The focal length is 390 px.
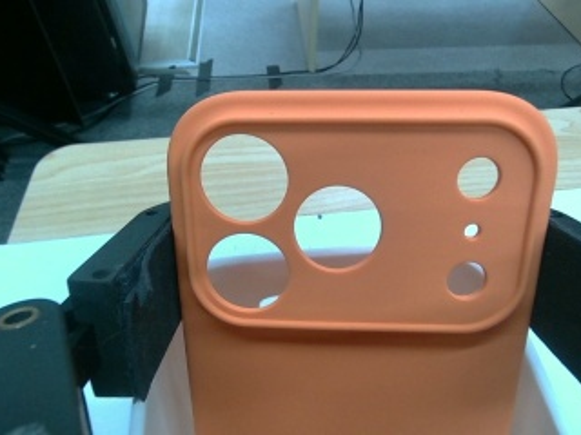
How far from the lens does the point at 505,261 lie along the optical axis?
80 mm

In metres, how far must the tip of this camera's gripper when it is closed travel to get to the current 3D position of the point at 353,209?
0.155

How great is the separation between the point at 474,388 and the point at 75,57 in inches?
55.90

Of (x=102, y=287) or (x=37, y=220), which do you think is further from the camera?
(x=37, y=220)

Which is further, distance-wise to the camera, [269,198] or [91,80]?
[91,80]

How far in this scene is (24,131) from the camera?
3.577ft

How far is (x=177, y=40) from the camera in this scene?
5.255 ft

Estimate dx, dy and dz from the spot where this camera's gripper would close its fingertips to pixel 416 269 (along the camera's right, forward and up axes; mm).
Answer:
(12, -30, -4)

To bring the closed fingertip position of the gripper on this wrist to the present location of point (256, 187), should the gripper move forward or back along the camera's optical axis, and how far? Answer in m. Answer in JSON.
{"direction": "forward", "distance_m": 0.159}

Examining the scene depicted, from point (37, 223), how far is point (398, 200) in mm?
263

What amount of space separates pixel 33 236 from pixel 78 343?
230mm

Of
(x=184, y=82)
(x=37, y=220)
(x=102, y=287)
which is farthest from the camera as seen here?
(x=184, y=82)

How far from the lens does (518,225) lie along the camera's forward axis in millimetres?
78

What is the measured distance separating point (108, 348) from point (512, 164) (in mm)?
83

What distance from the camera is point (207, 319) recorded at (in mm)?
89

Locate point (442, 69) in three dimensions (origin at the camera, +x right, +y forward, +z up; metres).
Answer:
(0.581, 1.478, 0.566)

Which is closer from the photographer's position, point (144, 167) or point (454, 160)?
point (454, 160)

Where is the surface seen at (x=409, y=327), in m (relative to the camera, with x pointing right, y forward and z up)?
(0.026, 0.084, -0.024)

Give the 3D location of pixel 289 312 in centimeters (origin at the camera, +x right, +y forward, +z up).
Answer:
(0.0, 8.6, -2.1)

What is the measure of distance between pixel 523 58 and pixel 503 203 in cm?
180.5

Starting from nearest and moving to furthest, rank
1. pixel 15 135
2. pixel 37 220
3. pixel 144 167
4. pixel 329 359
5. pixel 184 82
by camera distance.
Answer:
1. pixel 329 359
2. pixel 37 220
3. pixel 144 167
4. pixel 15 135
5. pixel 184 82

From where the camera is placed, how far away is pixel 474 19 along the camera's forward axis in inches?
67.12

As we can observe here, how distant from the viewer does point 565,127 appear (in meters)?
0.316

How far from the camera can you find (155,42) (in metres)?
1.596

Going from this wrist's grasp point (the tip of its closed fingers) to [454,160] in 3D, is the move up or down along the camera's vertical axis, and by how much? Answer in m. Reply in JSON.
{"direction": "up", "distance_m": 0.018}

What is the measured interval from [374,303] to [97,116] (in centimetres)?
142.1

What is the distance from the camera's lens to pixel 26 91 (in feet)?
3.505
